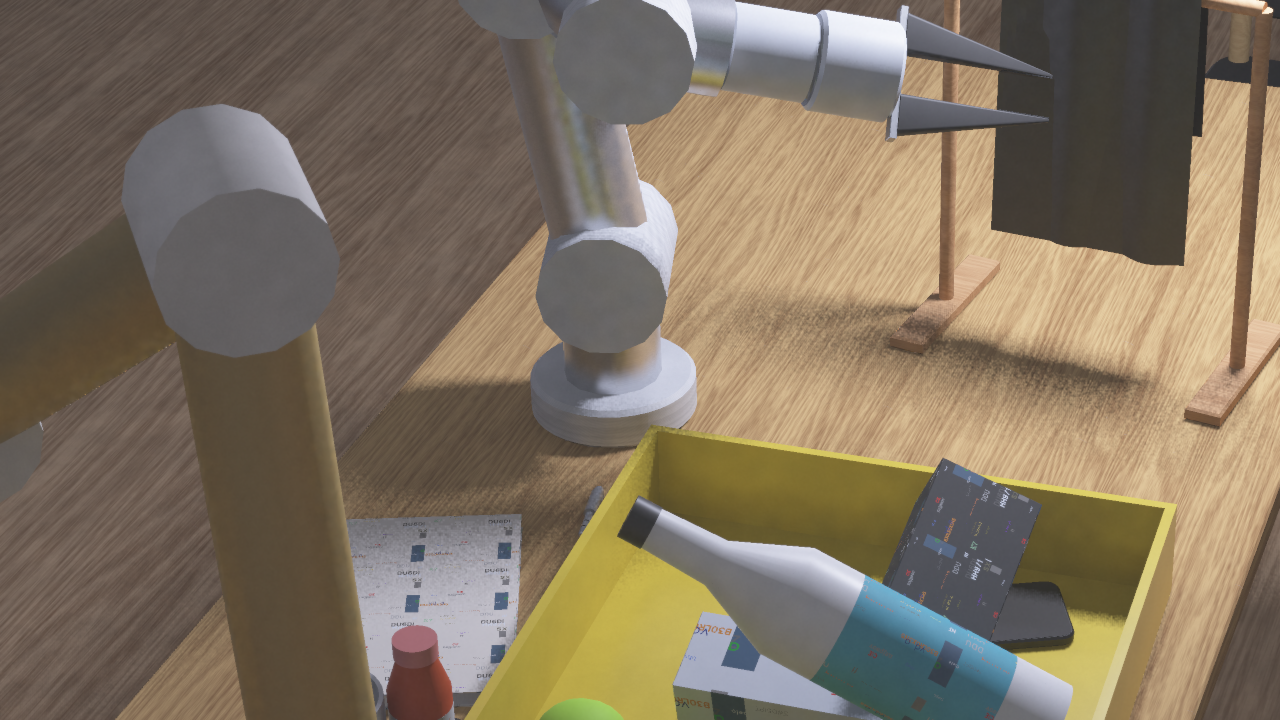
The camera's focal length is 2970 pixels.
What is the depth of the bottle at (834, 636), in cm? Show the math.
Physical size ≈ 7.5 cm
Edges: (811, 681), (867, 576)
Size in the image = √((867 − 811)² + (681 − 576)²) = 119 px
Depth = focal length × physical size / size in the image = 2970 × 7.5 / 119 = 187.2 cm
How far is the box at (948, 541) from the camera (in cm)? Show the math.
Physical size ≈ 8.0 cm
Edges: (907, 524), (1016, 571)
Size in the image = √((1016 − 907)² + (571 − 524)²) = 119 px
Depth = focal length × physical size / size in the image = 2970 × 8.0 / 119 = 199.7 cm
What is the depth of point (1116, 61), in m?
2.339
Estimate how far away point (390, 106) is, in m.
5.058
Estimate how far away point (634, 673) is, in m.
2.108
